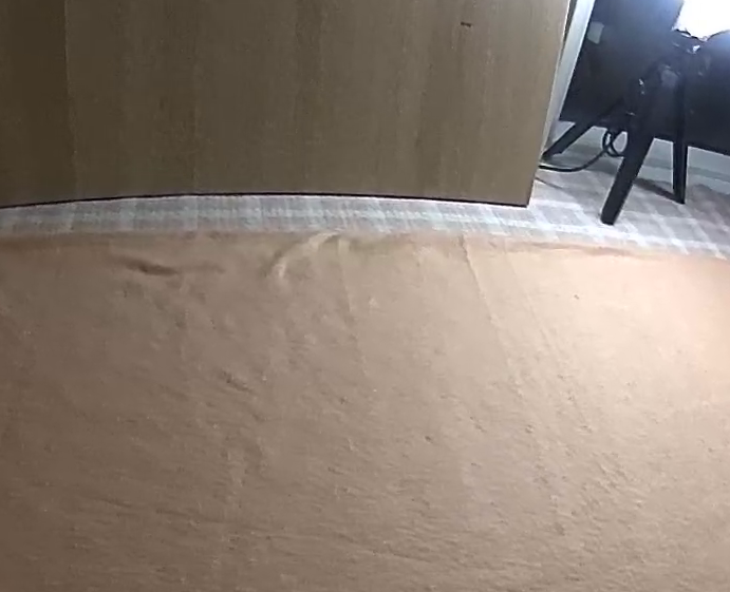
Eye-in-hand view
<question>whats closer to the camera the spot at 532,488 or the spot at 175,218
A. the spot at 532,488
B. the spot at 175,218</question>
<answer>A.</answer>
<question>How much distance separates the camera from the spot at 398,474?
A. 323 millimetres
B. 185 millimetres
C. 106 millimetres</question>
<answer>A.</answer>
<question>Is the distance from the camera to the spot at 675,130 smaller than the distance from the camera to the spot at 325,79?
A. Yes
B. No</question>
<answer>B.</answer>
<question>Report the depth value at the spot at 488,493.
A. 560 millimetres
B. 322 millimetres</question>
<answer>B.</answer>
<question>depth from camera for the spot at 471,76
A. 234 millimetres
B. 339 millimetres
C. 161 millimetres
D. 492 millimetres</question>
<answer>D.</answer>
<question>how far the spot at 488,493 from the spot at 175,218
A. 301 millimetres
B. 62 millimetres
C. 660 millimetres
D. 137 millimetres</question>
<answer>A.</answer>
